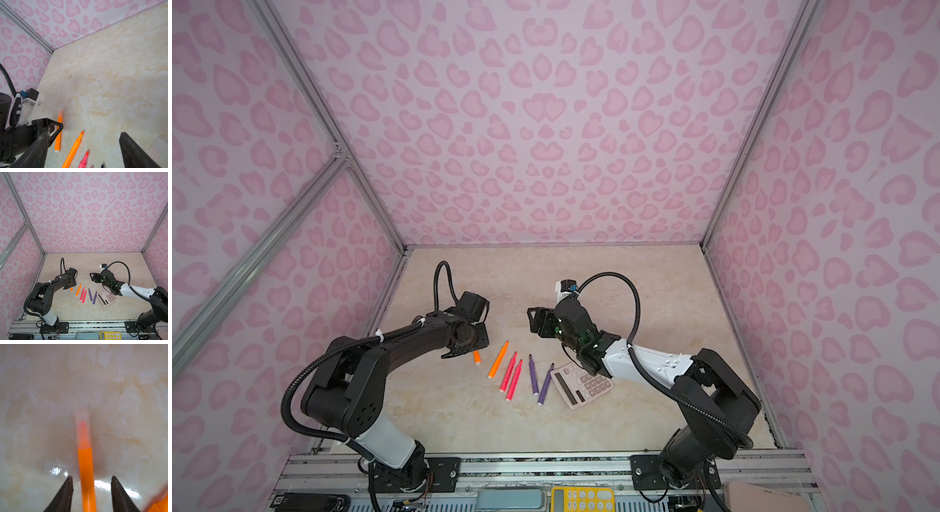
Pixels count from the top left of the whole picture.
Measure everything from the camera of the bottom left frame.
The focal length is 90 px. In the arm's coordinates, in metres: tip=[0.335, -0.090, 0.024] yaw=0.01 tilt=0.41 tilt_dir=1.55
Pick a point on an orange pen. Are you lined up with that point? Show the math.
Orange pen: at (86, 475)
Spot straight below the gripper: (90, 480)
Offset right in the image ≈ -0.004 m
Offset up in the image ≈ 0.005 m
Image right, in the arm's axes = (cos(yaw), sin(yaw)) = (cos(0.01), sin(0.01)) = (1.000, 0.010)
Image up, in the arm's axes = (-sin(yaw), cos(yaw)) = (-0.010, 1.000)
Move = offset right × image right + offset up × image up = -0.004 × (1.000, 0.010) + 0.005 × (-0.010, 1.000) = (-0.004, 0.005) m
New position = tip + move = (0.335, -0.090) + (-0.004, 0.005) = (0.331, -0.085) m
Distance to move = √((-0.004)² + 0.005²) = 0.006 m
Lined up (within 0.02 m)? 0.006 < 0.02, so yes
